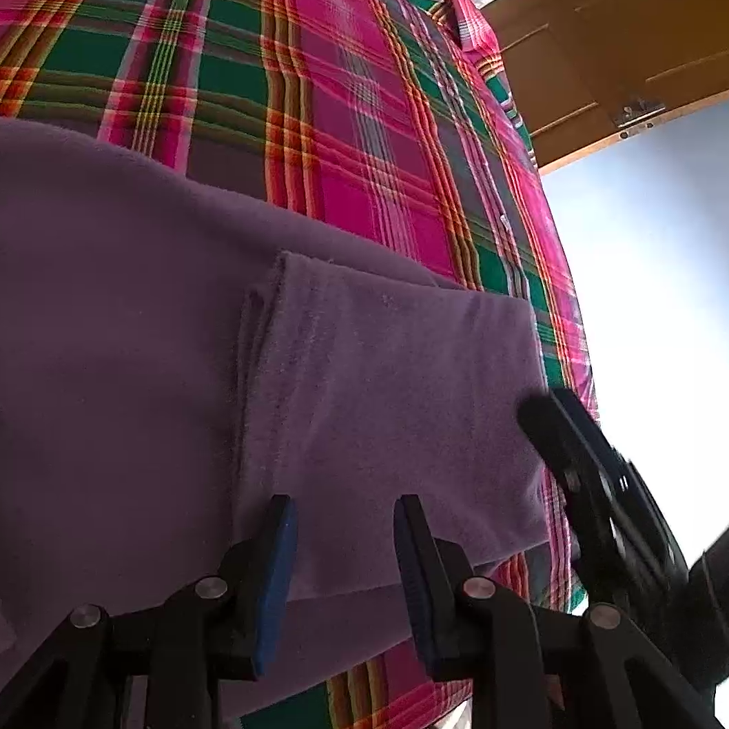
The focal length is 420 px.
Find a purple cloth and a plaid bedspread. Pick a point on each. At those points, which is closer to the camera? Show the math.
Purple cloth: pixel (377, 389), depth ≈ 14.7 cm
Plaid bedspread: pixel (323, 72), depth ≈ 20.6 cm
Depths: 14.7 < 20.6
Answer: purple cloth
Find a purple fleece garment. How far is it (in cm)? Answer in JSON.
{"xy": [112, 274], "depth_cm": 10.3}
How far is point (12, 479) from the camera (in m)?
0.080
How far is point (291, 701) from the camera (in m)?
0.124
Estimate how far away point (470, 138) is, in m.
0.323
